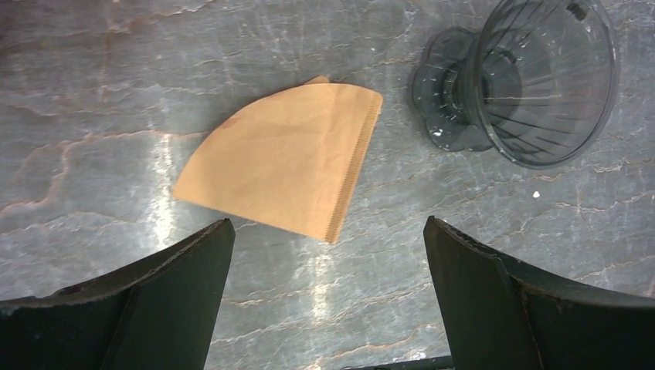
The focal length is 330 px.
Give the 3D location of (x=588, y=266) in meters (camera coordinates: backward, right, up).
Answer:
(-0.335, 0.260, -0.082)

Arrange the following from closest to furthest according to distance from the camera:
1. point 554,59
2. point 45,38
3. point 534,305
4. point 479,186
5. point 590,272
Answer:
point 534,305 < point 45,38 < point 554,59 < point 479,186 < point 590,272

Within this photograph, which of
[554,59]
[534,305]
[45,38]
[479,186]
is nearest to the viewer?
[534,305]

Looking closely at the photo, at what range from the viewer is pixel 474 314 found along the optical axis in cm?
9.9

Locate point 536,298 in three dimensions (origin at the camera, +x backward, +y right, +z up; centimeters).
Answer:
(-6.9, 4.3, -2.4)

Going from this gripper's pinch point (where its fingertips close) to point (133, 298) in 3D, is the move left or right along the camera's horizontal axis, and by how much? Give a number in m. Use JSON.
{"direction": "left", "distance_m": 0.042}

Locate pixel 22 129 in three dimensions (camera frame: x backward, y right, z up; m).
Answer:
(-0.189, -0.178, 0.032)

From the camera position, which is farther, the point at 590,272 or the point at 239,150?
the point at 590,272

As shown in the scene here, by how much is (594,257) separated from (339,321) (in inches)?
10.71

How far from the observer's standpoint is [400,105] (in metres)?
0.253

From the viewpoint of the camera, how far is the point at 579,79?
0.213m

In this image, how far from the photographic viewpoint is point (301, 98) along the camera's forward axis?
224 mm

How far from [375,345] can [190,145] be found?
8.37 inches

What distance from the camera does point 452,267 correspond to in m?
0.117

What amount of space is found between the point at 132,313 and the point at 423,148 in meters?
0.230

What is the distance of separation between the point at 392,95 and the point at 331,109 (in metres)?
0.051

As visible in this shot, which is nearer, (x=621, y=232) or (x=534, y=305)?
(x=534, y=305)

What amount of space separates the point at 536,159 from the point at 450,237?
11.7cm

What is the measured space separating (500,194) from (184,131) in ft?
0.845

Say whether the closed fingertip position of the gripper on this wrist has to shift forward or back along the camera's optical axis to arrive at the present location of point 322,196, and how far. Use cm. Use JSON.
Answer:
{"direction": "forward", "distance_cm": 9.2}

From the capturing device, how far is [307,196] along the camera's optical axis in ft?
0.780

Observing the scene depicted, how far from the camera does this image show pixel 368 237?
260mm

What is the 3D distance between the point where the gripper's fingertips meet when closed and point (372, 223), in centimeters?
11.5

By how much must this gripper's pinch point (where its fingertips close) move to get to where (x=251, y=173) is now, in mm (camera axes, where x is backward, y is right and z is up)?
(-74, -53, 27)

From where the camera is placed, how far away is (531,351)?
7.1 cm

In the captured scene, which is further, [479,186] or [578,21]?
[479,186]

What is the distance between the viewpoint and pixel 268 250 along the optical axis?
0.239 meters
